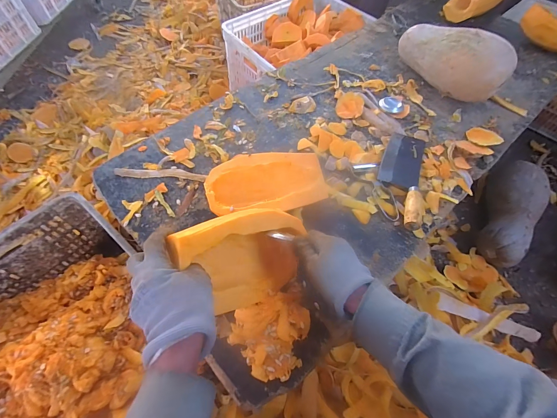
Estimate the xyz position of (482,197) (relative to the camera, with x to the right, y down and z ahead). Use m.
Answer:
(0.686, -0.037, 0.932)

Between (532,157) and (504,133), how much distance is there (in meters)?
0.57

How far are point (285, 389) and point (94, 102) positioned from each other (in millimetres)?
1206

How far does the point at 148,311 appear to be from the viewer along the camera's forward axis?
300 millimetres

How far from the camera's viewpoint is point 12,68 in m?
1.02

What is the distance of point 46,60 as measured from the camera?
50.60 inches

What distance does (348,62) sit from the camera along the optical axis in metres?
0.84

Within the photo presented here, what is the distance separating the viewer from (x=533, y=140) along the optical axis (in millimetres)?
1120

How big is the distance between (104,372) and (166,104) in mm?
905

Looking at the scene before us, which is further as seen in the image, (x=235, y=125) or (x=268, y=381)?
(x=235, y=125)

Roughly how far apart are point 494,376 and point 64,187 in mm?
1086

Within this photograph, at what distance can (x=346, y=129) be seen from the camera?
695 millimetres

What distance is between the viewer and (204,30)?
1362 millimetres

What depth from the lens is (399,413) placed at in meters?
0.52

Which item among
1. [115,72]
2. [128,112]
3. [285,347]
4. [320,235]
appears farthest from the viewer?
[115,72]

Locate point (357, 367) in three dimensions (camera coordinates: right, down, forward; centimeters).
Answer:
(15.6, 31.3, 55.0)

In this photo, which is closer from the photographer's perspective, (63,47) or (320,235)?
(320,235)

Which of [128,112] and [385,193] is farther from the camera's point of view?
[128,112]

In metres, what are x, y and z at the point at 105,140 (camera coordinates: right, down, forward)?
(-0.564, -0.223, 0.906)

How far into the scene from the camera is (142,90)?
115.4 centimetres

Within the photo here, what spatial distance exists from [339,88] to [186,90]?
0.70 metres

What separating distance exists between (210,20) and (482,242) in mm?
1515

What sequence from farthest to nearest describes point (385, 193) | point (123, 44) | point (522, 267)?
1. point (123, 44)
2. point (522, 267)
3. point (385, 193)
